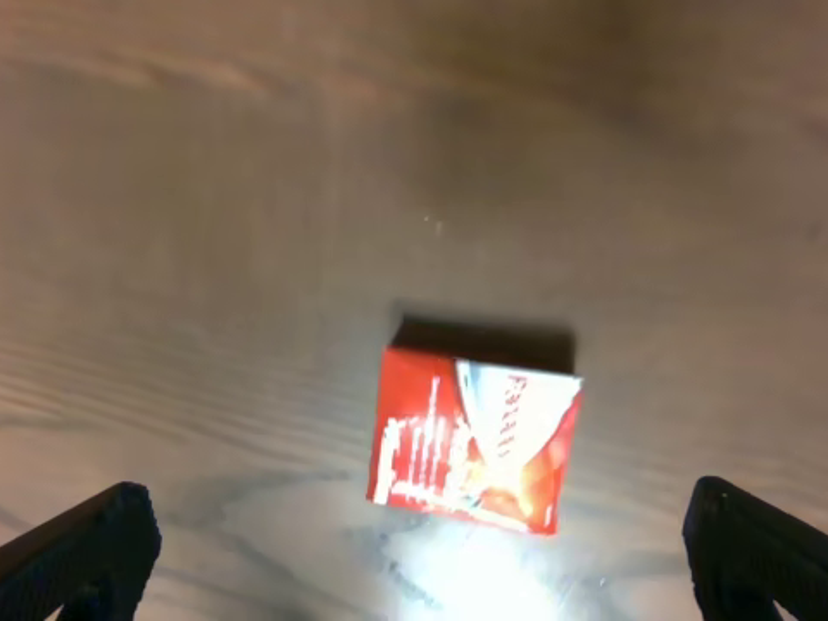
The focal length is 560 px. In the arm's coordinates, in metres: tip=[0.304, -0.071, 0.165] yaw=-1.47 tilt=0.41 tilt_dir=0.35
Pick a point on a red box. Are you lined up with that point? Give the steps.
Red box: pixel (476, 420)
Going straight down, the gripper lands at: (438, 371)
Gap right in the image ≈ 0.017 m
Gap up in the image ≈ -0.021 m
Image right, in the arm's axes = (cos(yaw), sin(yaw)) = (cos(-1.47), sin(-1.47)) = (0.101, -0.995)
Image up, in the arm's axes = (-sin(yaw), cos(yaw)) = (0.995, 0.101)
Move = gap right · image right + gap up · image up = 0.017 · (0.101, -0.995) + (-0.021) · (0.995, 0.101) = (-0.019, -0.019) m
Goal = tip + move = (0.304, -0.071) + (-0.019, -0.019) = (0.285, -0.090) m
Distance to move = √((-0.019)² + (-0.019)²) = 0.027 m
Lined up (within 0.02 m)? 0.027 ≥ 0.02, so no
